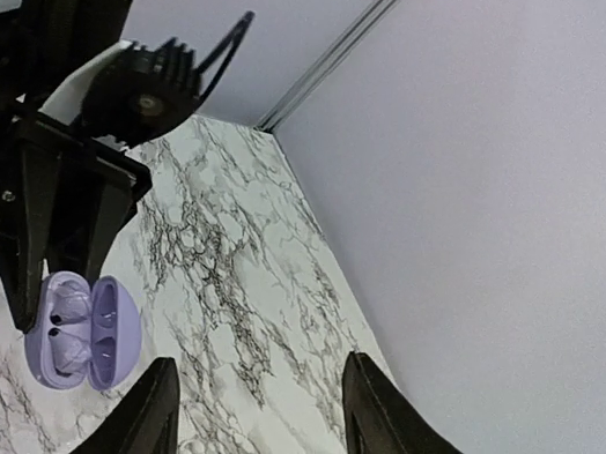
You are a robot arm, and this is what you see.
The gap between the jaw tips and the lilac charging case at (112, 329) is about 7.3 cm.
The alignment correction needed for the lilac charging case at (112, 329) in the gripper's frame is 5.7 cm to the left and 2.6 cm down.
